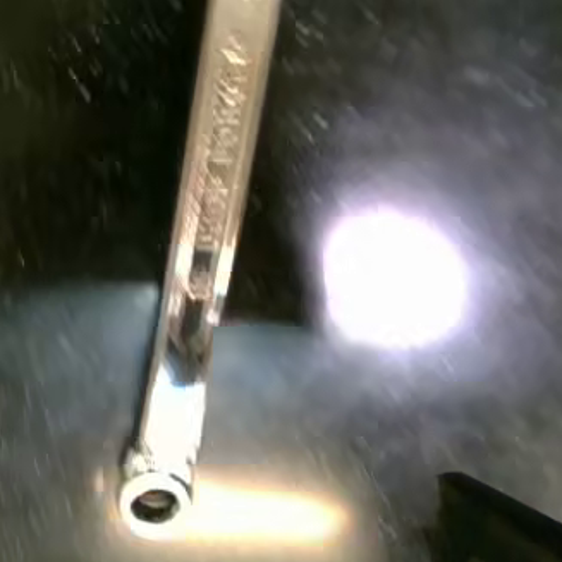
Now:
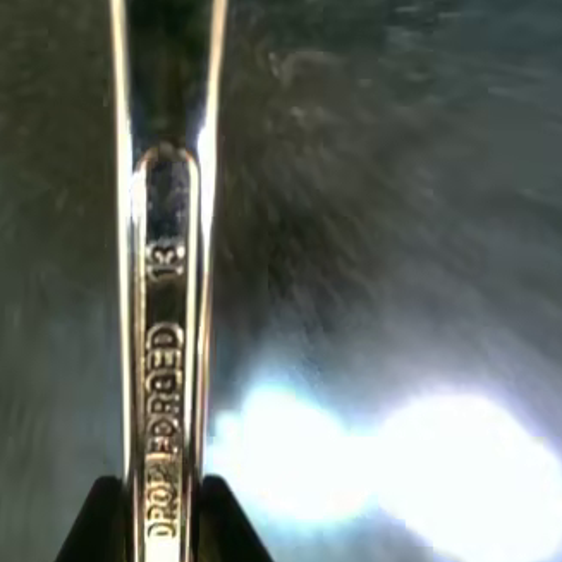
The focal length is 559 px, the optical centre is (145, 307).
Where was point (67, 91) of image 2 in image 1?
out of view
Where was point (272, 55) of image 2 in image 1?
out of view
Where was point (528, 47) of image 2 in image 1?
out of view
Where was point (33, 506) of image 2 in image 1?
out of view
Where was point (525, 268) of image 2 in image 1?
out of view
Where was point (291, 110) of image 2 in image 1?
out of view
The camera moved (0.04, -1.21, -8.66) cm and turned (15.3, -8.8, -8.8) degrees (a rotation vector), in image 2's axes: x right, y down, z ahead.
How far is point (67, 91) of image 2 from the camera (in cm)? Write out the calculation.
Same point in image 1: out of view, so can't triangulate
Depth by eye ≈ 20.9 cm
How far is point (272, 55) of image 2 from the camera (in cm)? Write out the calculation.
Same point in image 1: out of view, so can't triangulate
Depth by eye ≈ 19.0 cm
